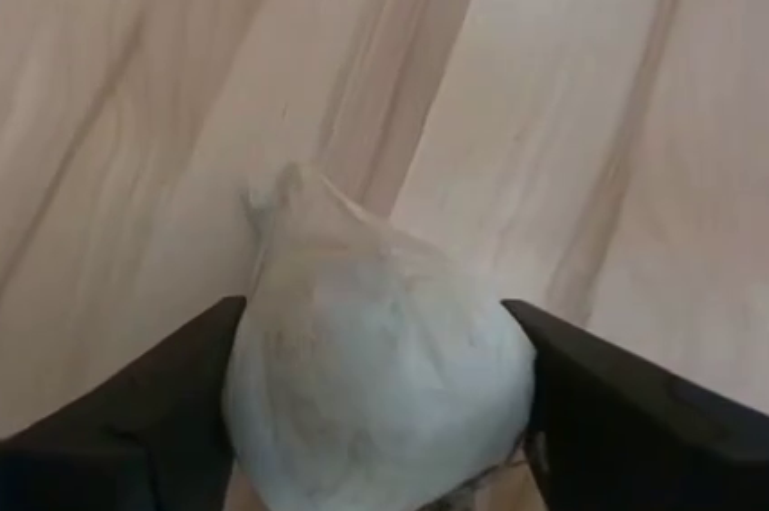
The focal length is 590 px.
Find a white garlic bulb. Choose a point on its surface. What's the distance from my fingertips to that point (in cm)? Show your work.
Where the fingertips would meet: at (380, 325), depth ≈ 10.9 cm
White garlic bulb: at (371, 369), depth ≈ 7.9 cm
Forward = object depth - fingertip depth = 7.9 - 10.9 = -3.0 cm
Right of the fingertips ≈ -0.4 cm
Down from the fingertips ≈ 0.1 cm
Distance = √(forward² + right² + down²) = √((-3.0)² + (-0.4)² + 0.1²) = 3.0 cm
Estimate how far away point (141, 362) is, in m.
0.08
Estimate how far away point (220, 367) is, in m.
0.08
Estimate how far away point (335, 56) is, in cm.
13.6
